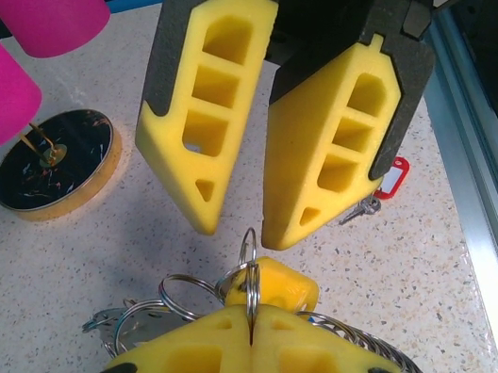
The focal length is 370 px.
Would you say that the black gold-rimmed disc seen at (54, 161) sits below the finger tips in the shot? no
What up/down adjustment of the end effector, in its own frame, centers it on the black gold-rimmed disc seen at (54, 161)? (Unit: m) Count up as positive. -0.086
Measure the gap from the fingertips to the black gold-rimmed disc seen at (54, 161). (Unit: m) 0.405
